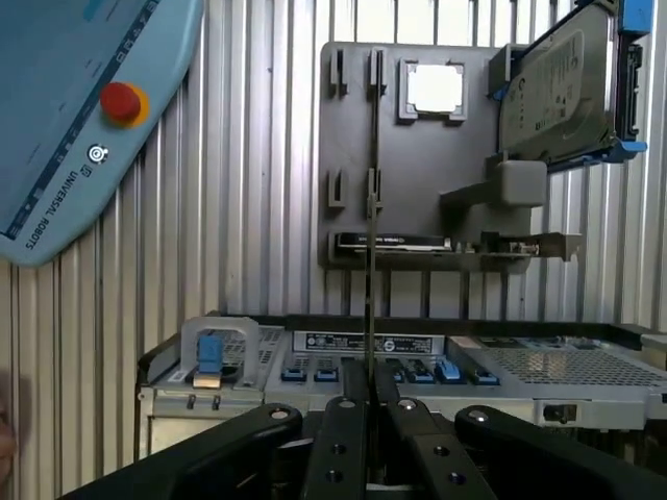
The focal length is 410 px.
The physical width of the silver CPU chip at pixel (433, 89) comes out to 5.2 cm.
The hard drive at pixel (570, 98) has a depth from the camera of 28.5 cm.
